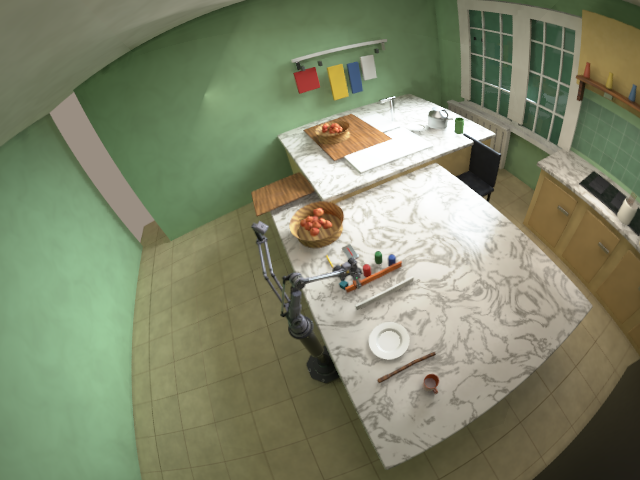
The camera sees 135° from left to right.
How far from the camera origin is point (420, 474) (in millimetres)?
1489

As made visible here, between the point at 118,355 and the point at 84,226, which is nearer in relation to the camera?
the point at 118,355

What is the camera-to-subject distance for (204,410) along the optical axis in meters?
2.211

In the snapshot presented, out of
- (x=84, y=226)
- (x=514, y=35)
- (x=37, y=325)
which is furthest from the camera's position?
(x=84, y=226)

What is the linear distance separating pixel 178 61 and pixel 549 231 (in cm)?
497.7

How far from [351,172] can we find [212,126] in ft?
6.915

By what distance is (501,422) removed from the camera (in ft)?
5.144

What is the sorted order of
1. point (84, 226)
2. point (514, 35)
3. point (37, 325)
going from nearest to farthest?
1. point (37, 325)
2. point (514, 35)
3. point (84, 226)

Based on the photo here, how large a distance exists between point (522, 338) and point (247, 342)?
2.520 meters

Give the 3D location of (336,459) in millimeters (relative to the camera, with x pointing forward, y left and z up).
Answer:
(1736, -137, -1816)

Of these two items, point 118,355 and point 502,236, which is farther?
point 118,355

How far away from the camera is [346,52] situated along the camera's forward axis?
326.8cm

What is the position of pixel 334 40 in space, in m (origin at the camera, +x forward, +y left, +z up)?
(3.095, -0.203, 2.793)

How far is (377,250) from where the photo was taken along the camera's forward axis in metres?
2.118

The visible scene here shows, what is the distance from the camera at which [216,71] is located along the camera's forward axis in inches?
112.87

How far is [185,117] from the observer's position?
3.099 meters

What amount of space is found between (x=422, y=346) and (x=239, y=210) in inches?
141.56

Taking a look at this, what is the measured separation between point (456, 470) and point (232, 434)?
2.004 m

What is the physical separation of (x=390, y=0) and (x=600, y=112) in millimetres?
3223

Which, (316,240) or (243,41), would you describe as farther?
(243,41)

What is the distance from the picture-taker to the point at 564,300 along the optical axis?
54.45 inches

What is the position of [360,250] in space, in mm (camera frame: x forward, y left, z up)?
(2156, -324, -84)

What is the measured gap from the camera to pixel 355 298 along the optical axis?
1874mm
